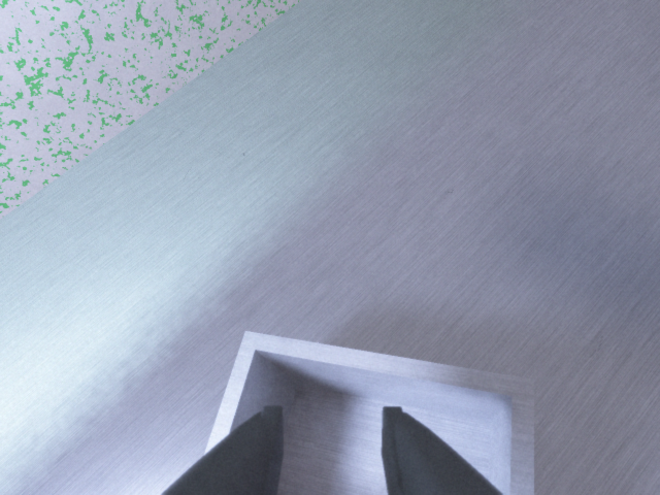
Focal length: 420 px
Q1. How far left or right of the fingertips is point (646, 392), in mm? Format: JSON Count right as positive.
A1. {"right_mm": 145}

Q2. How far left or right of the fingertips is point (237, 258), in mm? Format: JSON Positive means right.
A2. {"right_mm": -64}

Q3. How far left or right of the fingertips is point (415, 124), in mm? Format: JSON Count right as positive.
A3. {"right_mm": 61}

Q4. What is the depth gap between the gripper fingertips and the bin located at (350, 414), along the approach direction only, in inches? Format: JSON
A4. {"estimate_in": 3.9}

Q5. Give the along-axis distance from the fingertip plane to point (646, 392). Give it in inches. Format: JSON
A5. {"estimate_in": 3.3}

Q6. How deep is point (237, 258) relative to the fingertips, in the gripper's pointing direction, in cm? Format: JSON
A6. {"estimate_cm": 18.0}

